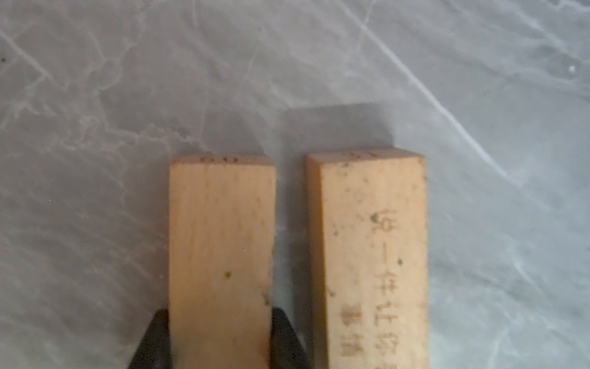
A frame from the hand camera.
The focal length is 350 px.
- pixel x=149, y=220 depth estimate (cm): 9.2
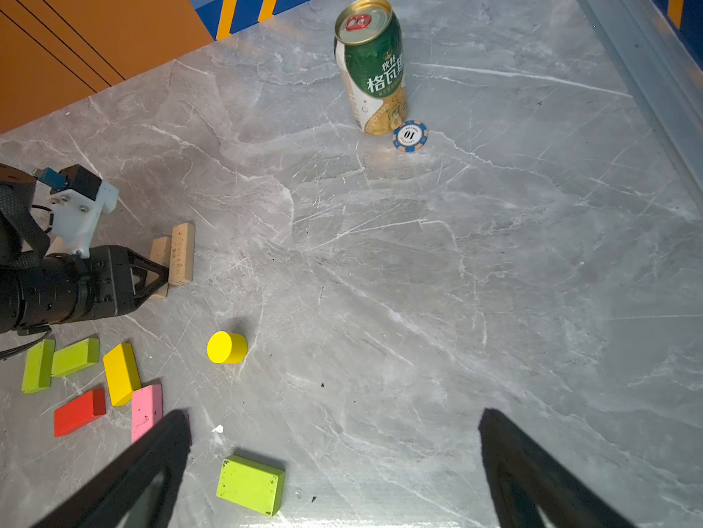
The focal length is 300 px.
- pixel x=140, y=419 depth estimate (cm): 31.6
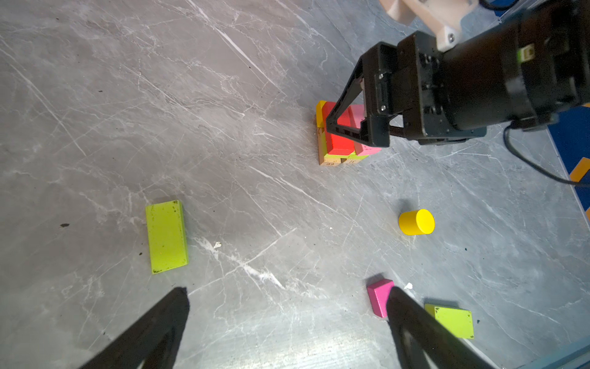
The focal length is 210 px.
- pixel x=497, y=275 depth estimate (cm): 31.8
